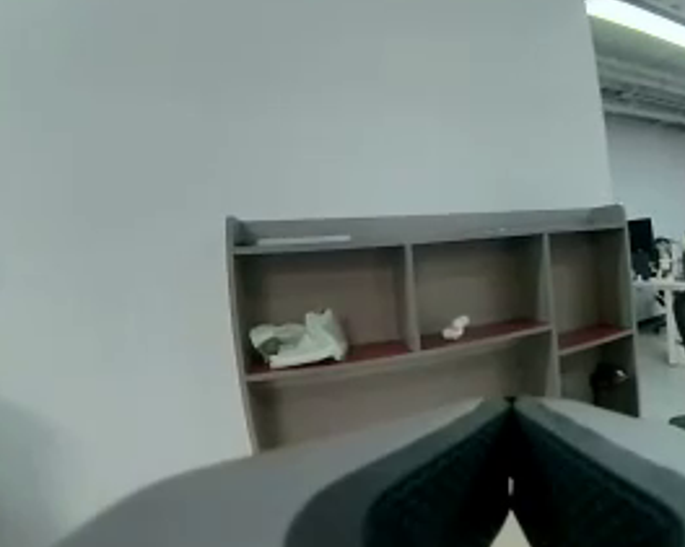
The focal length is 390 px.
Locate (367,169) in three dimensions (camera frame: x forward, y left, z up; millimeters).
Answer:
(859, -46, 225)

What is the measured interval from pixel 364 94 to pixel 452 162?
258mm

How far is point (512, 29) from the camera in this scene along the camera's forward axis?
869mm

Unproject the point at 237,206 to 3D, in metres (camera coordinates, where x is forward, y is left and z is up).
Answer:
(0.842, 0.217, 0.132)

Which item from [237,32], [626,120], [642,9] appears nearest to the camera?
[237,32]

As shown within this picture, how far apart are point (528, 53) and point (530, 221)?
1.597 ft

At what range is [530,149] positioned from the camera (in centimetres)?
88.9

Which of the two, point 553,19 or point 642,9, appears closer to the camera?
point 553,19

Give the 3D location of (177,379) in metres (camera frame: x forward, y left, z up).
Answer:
(0.848, 0.340, -0.215)

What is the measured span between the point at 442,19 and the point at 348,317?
2.502 ft

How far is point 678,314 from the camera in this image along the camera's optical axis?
3.454 ft

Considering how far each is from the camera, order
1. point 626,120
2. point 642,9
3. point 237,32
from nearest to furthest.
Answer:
point 237,32 → point 642,9 → point 626,120

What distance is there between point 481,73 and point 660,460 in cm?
101.9

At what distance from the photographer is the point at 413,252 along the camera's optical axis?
871 millimetres

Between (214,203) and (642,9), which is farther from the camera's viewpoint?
(642,9)

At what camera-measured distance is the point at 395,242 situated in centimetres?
73.7

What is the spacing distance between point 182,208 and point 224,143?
6.05 inches

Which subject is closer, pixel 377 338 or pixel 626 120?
pixel 377 338

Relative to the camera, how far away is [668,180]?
3347 millimetres

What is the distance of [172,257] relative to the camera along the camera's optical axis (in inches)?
32.96

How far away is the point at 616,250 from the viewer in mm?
823

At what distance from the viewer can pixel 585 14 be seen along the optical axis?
34.97 inches

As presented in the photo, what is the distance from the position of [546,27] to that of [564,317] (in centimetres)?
85.1
